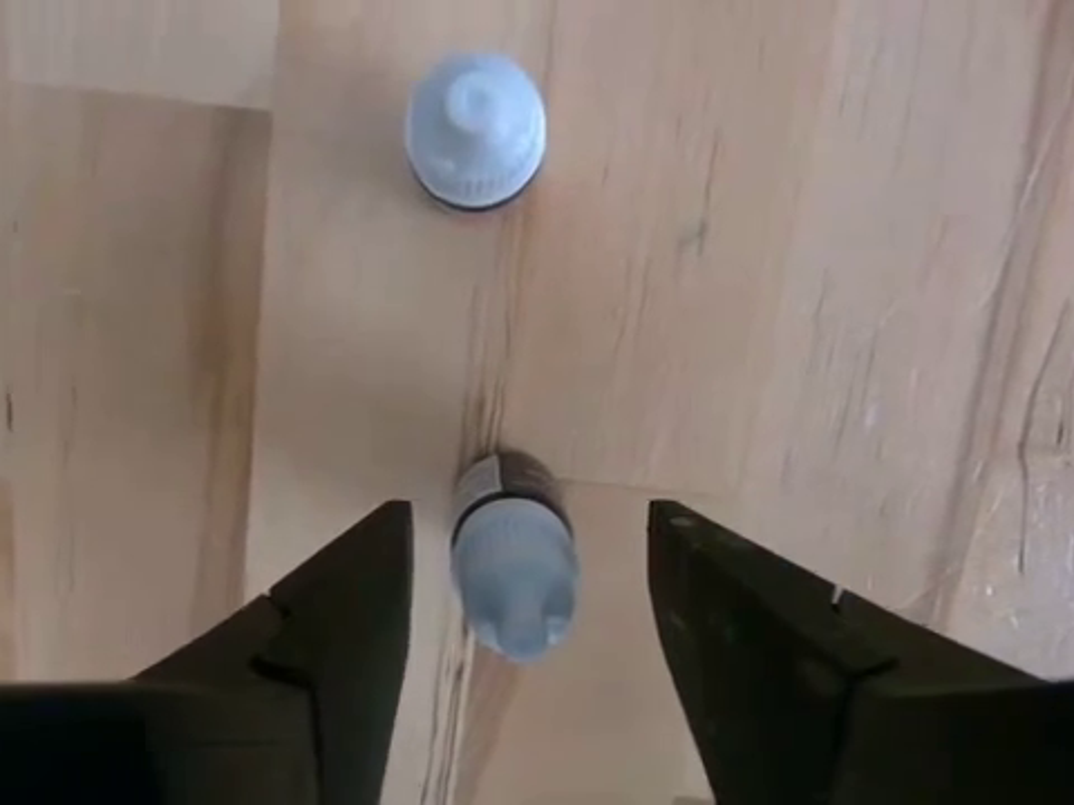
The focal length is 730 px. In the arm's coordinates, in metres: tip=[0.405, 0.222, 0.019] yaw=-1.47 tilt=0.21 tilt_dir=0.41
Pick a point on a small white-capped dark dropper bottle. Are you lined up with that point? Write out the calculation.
Small white-capped dark dropper bottle: at (513, 548)
Spot straight below the gripper: (537, 527)
Error right in the picture ≈ -0.003 m
Error up in the picture ≈ 0.002 m
Picture right, in the arm's axes = (cos(yaw), sin(yaw)) = (cos(-1.47), sin(-1.47)) = (0.101, -0.995)
Picture up, in the arm's axes = (-sin(yaw), cos(yaw)) = (0.995, 0.101)
Move = error right × picture right + error up × picture up = -0.003 × (0.101, -0.995) + 0.002 × (0.995, 0.101) = (0.002, 0.003) m
Target = tip + move = (0.405, 0.222) + (0.002, 0.003) = (0.407, 0.225) m
Distance to move = √(0.002² + 0.003²) = 0.004 m
Lined up (within 0.02 m)? 0.004 < 0.02, so yes
